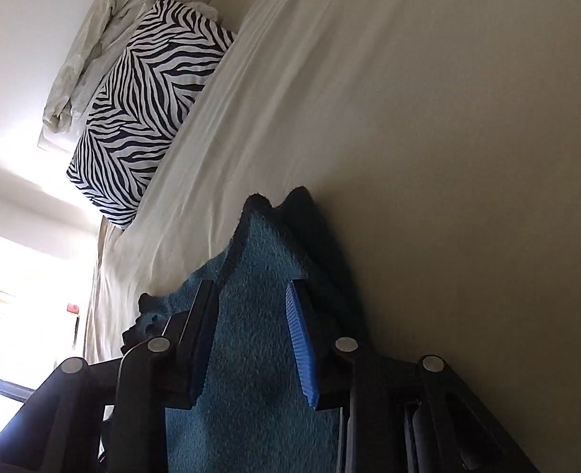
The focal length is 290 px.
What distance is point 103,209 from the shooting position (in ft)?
2.24

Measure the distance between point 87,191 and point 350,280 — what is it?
81.5 cm

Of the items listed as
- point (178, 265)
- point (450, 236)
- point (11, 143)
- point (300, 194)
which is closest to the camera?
point (450, 236)

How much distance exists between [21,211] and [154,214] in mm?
2146

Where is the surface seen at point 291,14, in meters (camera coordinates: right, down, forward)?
(0.008, -0.220, 0.231)

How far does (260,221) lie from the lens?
0.16m

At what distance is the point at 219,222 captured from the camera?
230 millimetres

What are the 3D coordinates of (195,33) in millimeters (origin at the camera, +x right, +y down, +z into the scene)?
(-179, -406, 459)

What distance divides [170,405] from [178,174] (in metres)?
0.38

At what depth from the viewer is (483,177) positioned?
8.1cm

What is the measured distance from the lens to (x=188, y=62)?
47.7cm

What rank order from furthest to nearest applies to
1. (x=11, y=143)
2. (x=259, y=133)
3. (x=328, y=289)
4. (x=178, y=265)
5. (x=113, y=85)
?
1. (x=11, y=143)
2. (x=113, y=85)
3. (x=178, y=265)
4. (x=259, y=133)
5. (x=328, y=289)

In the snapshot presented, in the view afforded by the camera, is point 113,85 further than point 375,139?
Yes

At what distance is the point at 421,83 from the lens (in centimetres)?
10.7

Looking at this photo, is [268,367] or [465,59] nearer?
[465,59]

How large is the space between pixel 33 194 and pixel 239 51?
92.99 inches

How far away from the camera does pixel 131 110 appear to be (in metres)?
0.54

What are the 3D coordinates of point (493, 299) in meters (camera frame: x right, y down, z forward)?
(0.062, 0.020, 0.072)

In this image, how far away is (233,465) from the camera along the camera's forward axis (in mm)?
122

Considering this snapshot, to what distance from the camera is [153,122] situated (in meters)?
0.55

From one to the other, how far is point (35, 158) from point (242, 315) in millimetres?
2165

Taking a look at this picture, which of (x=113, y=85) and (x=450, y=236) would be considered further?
(x=113, y=85)

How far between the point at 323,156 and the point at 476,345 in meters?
0.12
